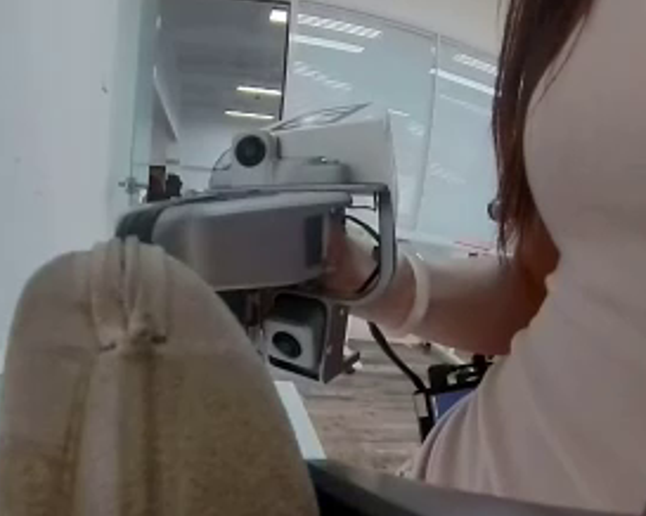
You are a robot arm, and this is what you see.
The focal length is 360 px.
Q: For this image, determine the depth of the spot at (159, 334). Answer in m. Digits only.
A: 0.070
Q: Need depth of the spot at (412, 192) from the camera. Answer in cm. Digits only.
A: 312.1
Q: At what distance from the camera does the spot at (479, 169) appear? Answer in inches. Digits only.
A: 126.4
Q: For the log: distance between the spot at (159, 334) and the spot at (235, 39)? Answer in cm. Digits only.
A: 287.8
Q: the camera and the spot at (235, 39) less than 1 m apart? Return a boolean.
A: False
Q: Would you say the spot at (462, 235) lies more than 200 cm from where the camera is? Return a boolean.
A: True
